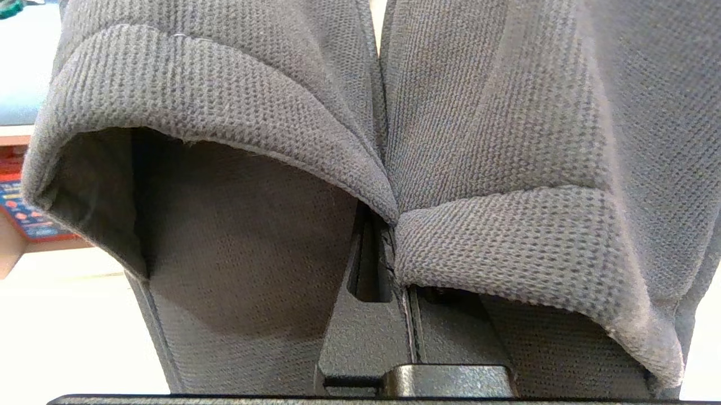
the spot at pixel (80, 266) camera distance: 783 mm
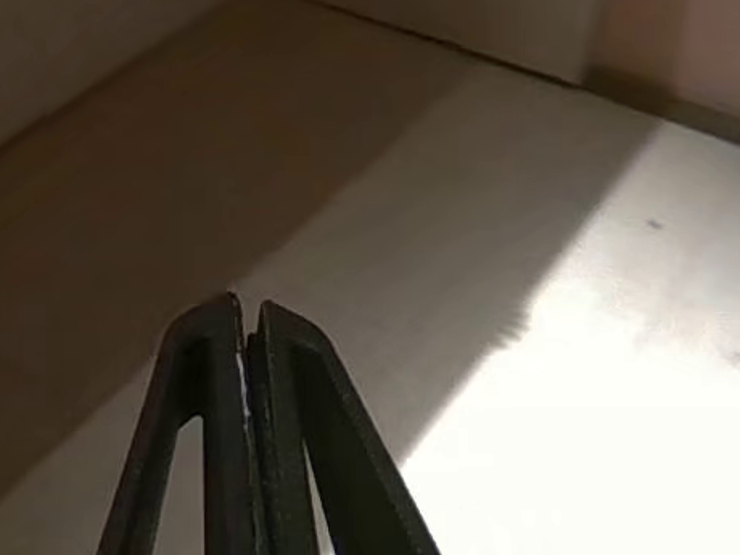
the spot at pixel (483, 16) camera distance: 1547 mm
